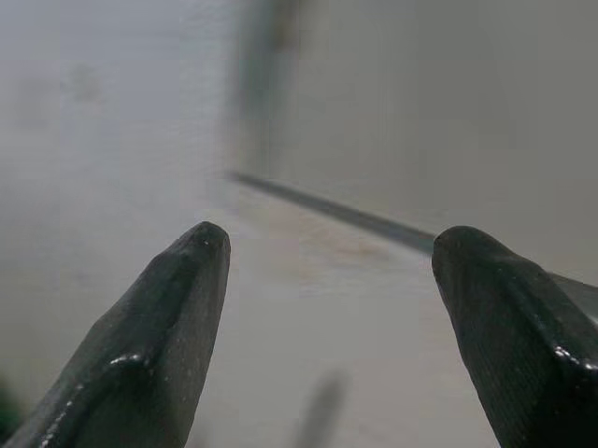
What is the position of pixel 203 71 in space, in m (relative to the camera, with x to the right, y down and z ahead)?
(-0.057, -0.088, 0.224)

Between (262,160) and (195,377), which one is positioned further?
(262,160)

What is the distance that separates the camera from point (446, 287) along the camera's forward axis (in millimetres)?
95

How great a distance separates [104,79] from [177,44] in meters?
0.09

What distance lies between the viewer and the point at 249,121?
0.22m

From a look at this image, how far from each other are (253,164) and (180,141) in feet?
0.21

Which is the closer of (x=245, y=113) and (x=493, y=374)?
(x=493, y=374)

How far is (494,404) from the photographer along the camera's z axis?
72 millimetres

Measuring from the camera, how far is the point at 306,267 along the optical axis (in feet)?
0.74

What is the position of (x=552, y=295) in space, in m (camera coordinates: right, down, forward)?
(0.043, 0.013, 0.065)

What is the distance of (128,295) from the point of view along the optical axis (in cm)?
6.6

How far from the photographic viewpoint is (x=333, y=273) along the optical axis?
0.708 ft

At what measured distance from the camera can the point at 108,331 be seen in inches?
2.33

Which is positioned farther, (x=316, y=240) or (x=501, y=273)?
(x=316, y=240)

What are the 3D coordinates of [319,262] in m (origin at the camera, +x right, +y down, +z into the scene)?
(0.011, 0.025, 0.219)

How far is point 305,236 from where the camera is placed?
0.22 meters

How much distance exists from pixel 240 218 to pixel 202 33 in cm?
11.2

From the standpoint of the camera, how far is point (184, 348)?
0.215 ft

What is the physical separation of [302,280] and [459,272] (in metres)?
0.15

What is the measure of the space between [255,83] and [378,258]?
0.12 meters

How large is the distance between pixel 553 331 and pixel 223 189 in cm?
21.1
